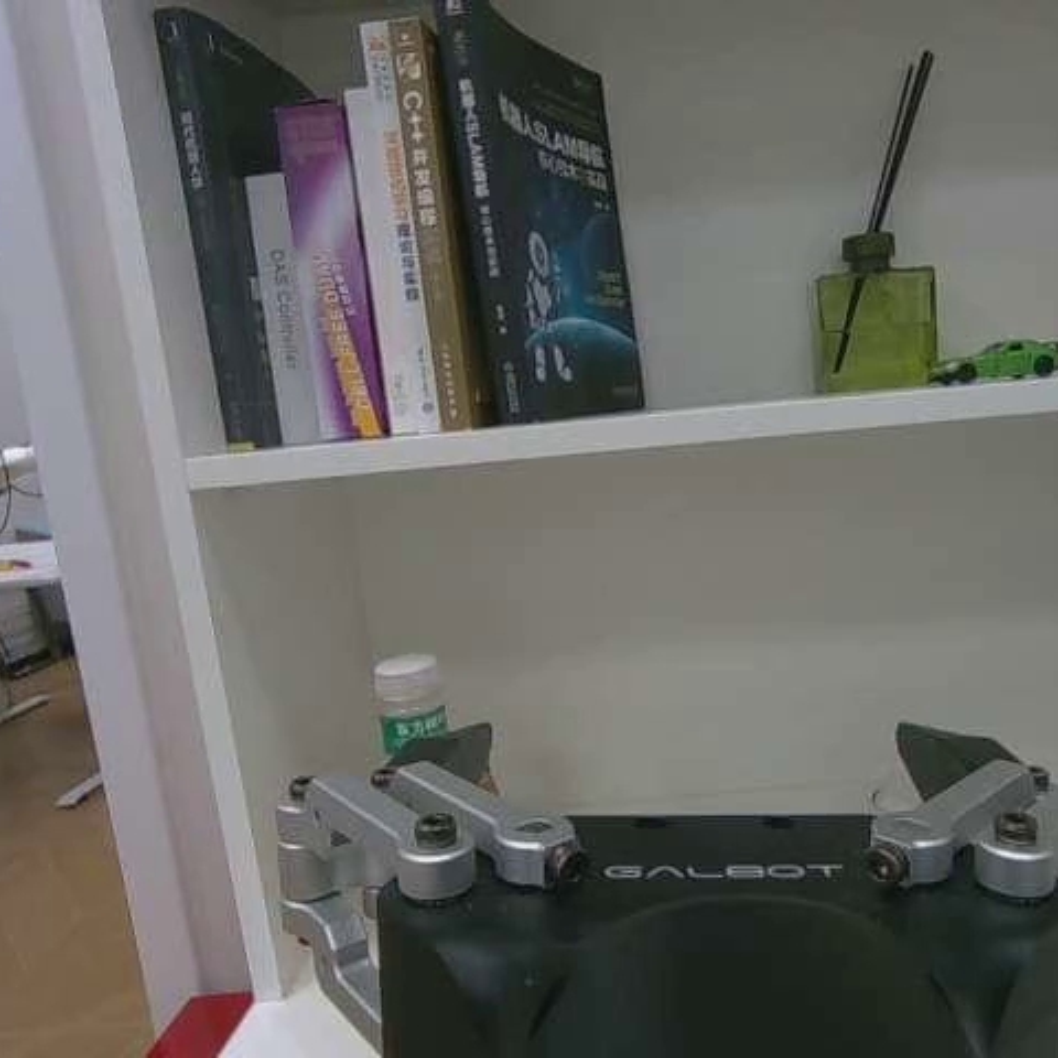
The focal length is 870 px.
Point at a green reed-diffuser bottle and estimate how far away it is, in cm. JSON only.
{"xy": [876, 325], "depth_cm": 66.4}
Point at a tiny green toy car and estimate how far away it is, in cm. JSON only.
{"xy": [1028, 358], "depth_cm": 46.9}
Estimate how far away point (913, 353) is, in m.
0.666
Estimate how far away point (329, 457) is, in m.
0.481
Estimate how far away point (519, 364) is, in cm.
52.4
